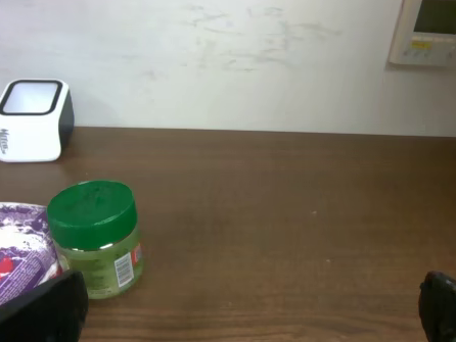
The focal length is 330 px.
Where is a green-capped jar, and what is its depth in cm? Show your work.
Location: (92, 209)
Edge pixels: (86, 181), (106, 297)
Span in the image = sqrt((106 - 86)**2 + (297 - 181)**2) = 118 px
Actual span ~ 10.0 cm
Distance from the camera = focal length * actual span / span in the image = 330 * 10.0 / 118 = 28.0 cm
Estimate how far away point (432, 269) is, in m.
0.349
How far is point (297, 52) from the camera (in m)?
0.584
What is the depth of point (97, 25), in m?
0.528
